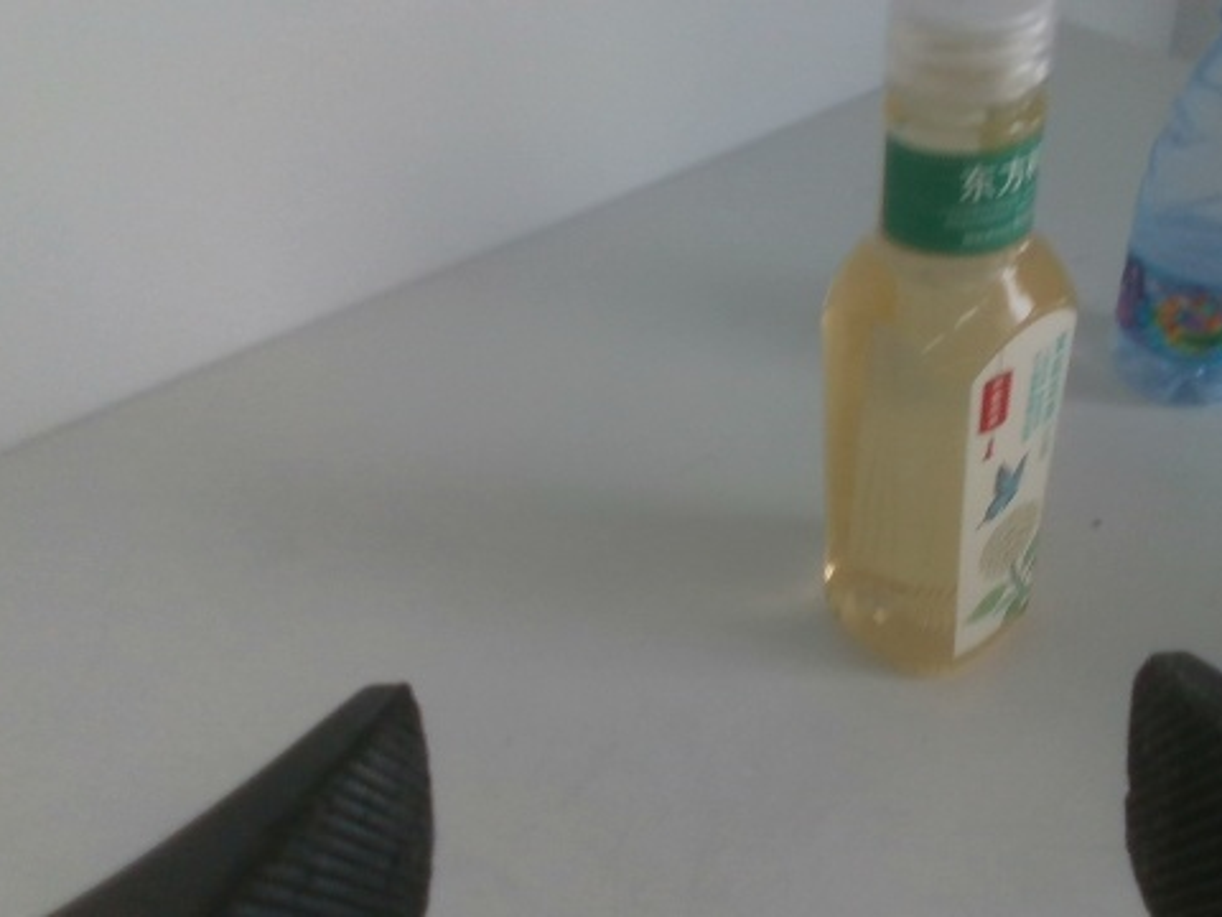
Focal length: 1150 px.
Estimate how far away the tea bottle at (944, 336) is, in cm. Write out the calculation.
True size ≈ 6.9 cm
Edge pixels: (823, 336), (1073, 336)
Size in pixels = 1073 - 823 = 250 px
Depth = focal length * true size / size in pixels = 1150 * 6.9 / 250 = 31.7 cm
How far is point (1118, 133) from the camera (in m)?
0.676
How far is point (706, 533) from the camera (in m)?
0.441
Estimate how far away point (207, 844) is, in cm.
8.4
